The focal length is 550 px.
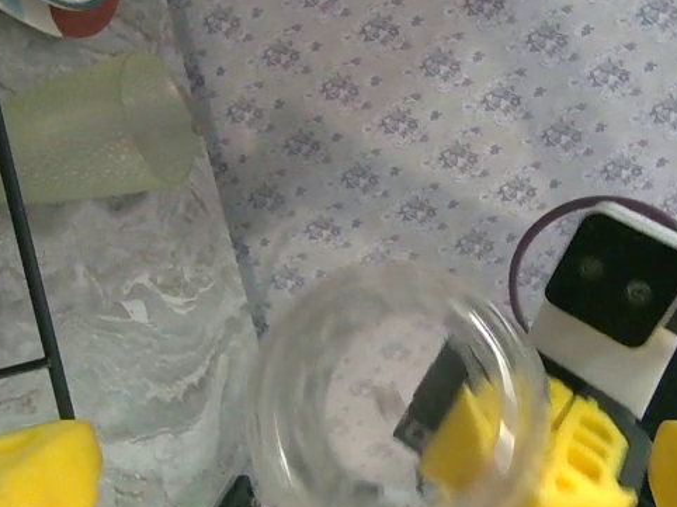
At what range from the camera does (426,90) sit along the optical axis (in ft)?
2.24

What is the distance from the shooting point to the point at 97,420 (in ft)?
1.31

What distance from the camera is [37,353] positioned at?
1.174ft

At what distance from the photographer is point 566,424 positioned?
163 millimetres

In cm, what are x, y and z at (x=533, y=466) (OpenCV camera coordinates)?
(4.8, 5.2, 13.3)

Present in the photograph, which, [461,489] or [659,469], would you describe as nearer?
[659,469]

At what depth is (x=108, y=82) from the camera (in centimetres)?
29.7

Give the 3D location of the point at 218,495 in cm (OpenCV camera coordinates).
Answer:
(-11.6, 23.5, 54.3)

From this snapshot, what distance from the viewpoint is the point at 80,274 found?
41.1 cm

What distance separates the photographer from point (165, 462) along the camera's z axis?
0.47m

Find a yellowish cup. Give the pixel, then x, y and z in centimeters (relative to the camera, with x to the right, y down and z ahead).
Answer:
(80, 134), at (-13.8, -6.4, 30.1)

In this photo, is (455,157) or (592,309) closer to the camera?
(592,309)

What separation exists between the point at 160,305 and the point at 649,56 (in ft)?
2.01

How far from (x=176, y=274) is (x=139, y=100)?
10.26 inches

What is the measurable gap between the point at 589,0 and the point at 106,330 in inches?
24.62

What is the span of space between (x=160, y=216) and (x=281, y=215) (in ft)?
0.78

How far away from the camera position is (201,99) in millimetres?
733

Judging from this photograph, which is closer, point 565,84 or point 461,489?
point 461,489
